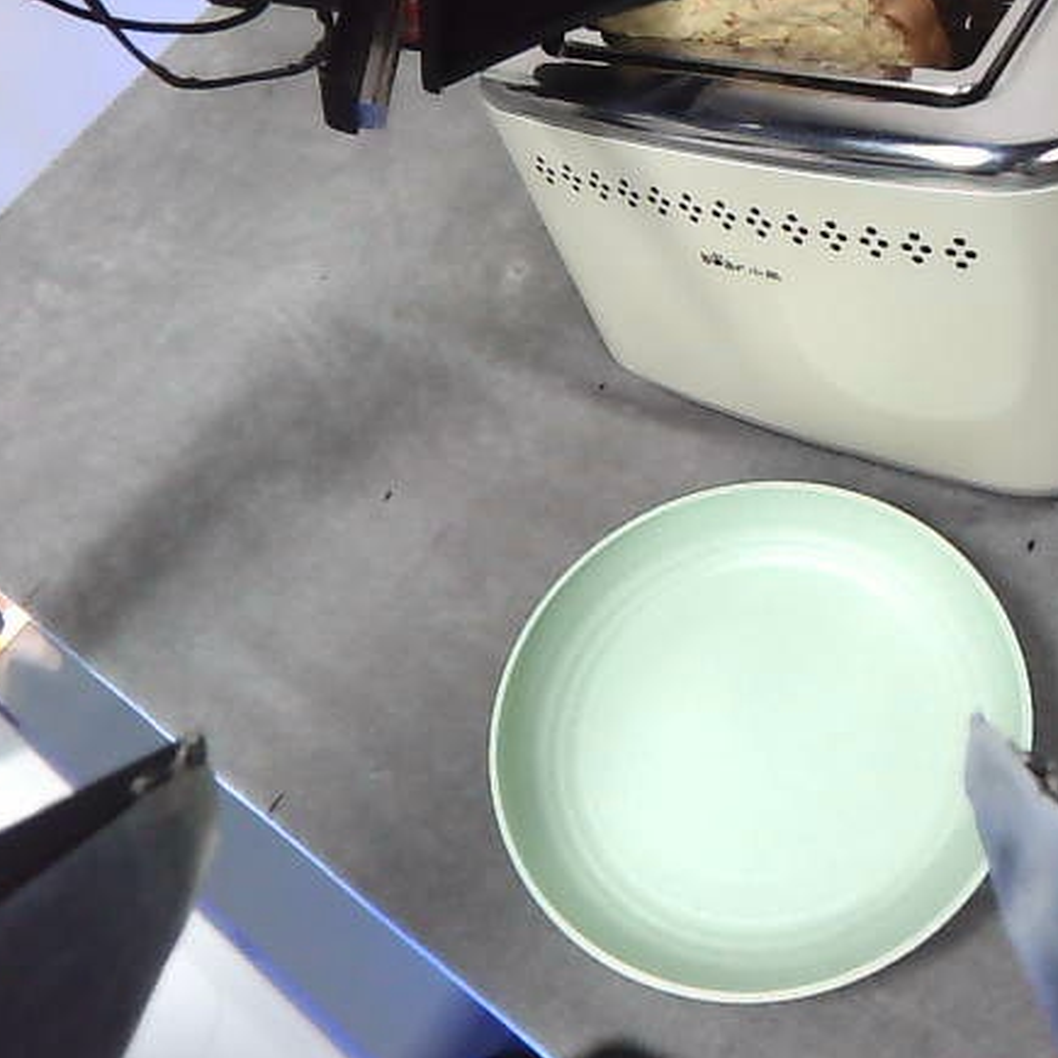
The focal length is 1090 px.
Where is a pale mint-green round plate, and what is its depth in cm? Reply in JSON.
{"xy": [760, 735], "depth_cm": 41.7}
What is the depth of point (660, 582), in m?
0.459
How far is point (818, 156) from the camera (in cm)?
31.6
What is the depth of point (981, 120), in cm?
29.3
